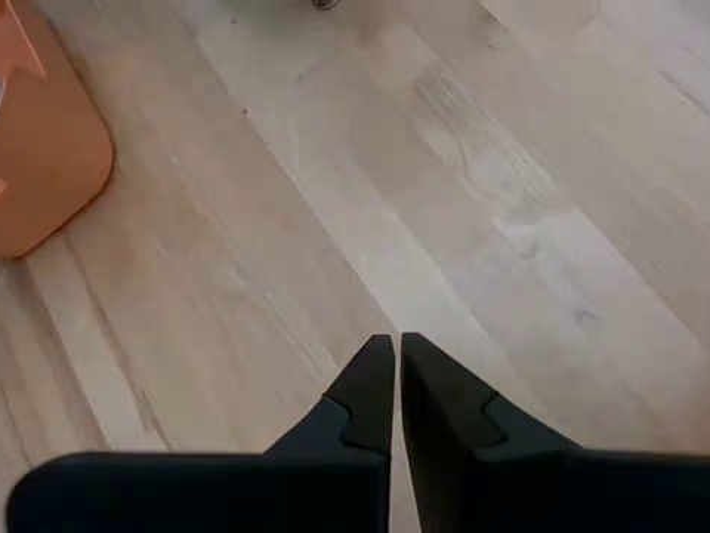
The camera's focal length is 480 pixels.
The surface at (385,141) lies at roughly 13.6 in from the camera.
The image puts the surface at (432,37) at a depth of 13.8 in.
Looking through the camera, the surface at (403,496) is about 11.8 in away.
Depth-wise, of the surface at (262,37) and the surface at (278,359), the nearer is the surface at (278,359).
